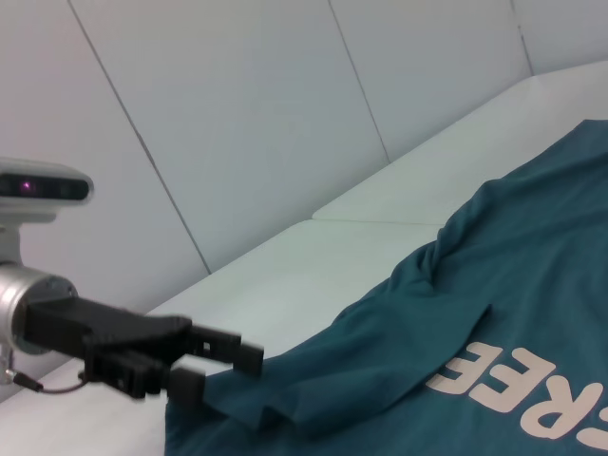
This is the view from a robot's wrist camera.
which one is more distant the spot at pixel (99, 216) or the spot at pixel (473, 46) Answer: The spot at pixel (473, 46)
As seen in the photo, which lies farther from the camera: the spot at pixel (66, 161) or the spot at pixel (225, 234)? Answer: The spot at pixel (225, 234)
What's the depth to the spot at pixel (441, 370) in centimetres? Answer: 40.6 centimeters
